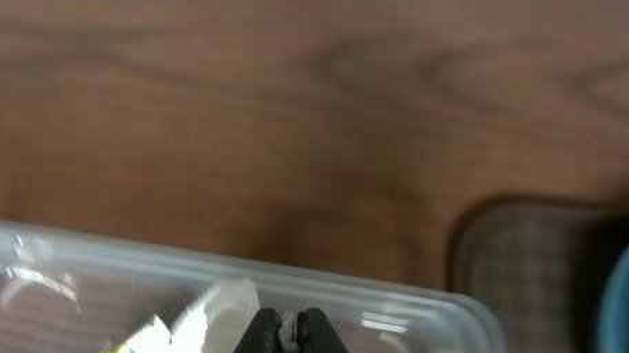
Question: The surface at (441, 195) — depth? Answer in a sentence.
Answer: The camera's distance to the surface at (441, 195) comes out to 32.0 cm.

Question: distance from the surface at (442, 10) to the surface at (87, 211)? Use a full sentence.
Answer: The distance from the surface at (442, 10) to the surface at (87, 211) is 32.6 cm.

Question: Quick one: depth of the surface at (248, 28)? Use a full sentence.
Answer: From the lens, the surface at (248, 28) is about 38.4 cm away.

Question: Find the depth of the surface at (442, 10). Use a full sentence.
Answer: The distance from the camera to the surface at (442, 10) is 38.1 cm.

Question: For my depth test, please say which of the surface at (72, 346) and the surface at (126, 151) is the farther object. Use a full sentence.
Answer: From the camera's viewpoint, the farther of the surface at (72, 346) and the surface at (126, 151) is the surface at (126, 151).

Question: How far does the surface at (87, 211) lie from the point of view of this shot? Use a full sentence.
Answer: The z-distance from the camera to the surface at (87, 211) is 32.5 cm.

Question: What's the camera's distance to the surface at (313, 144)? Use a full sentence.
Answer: The camera is separated from the surface at (313, 144) by 33.9 cm.

